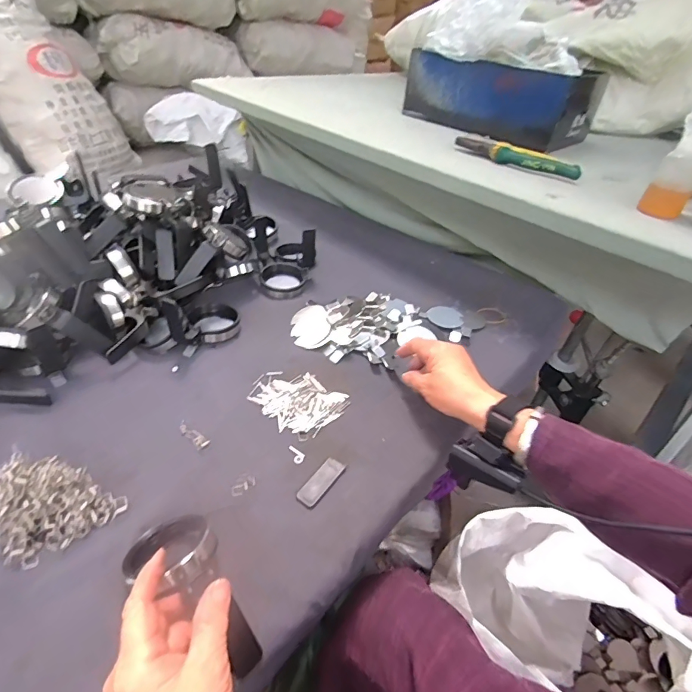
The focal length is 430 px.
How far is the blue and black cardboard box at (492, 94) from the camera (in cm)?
84.8
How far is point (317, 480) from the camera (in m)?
0.438
